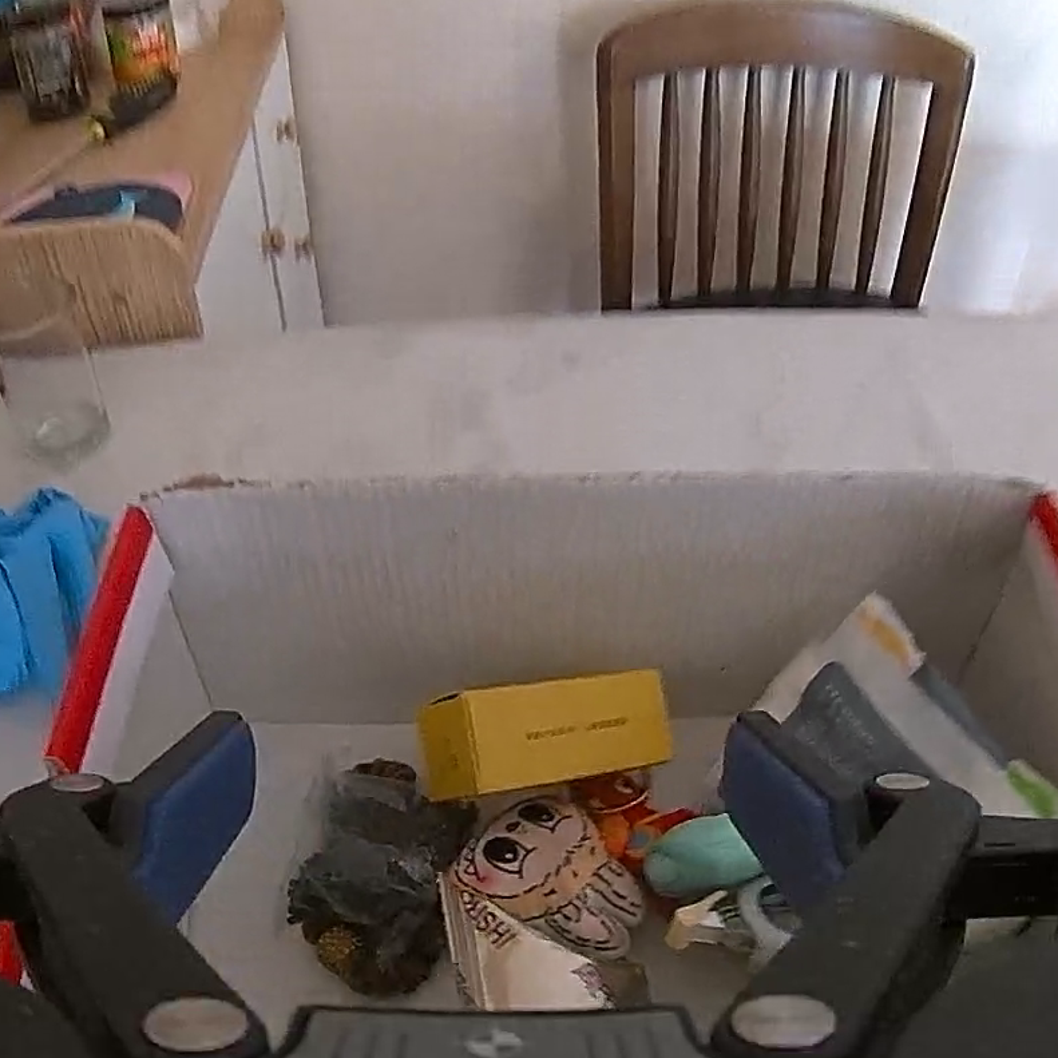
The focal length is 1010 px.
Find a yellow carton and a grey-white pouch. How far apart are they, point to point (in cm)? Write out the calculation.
Yellow carton: pixel (543, 733), depth ≈ 28.4 cm
Grey-white pouch: pixel (878, 710), depth ≈ 27.0 cm
Difference in the image plane ≈ 9.7 cm
Depth difference = 28.4 − 27.0 = 1.4 cm
Total distance = √(difference in the image plane² + depth difference²) = √(9.7² + 1.4²) = 9.8 cm
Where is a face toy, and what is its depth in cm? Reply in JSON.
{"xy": [550, 864], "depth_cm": 27.5}
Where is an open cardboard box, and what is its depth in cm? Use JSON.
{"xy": [597, 590], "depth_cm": 30.8}
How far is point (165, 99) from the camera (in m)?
0.777
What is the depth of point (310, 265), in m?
1.132
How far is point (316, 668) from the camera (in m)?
0.333
